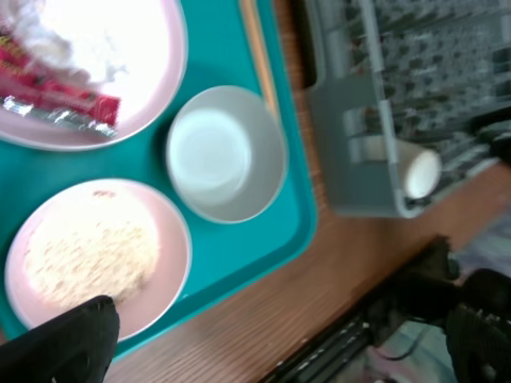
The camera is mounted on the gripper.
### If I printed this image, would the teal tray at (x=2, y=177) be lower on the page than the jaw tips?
Nope

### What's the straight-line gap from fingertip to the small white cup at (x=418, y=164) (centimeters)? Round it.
34 cm

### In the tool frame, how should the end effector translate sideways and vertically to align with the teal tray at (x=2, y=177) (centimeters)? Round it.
Left by 20 cm and down by 3 cm

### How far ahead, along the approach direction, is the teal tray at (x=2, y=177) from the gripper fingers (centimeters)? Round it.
15 cm

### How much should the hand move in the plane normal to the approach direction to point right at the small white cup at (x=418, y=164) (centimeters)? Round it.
Right by 15 cm and down by 7 cm

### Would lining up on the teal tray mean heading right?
Nope

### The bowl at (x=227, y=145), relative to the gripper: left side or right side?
Left

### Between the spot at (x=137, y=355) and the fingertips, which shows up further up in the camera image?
The fingertips

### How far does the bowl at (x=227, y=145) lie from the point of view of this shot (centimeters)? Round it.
35 cm

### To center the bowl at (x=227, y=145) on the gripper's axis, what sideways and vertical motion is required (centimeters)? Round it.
Left by 6 cm and down by 4 cm

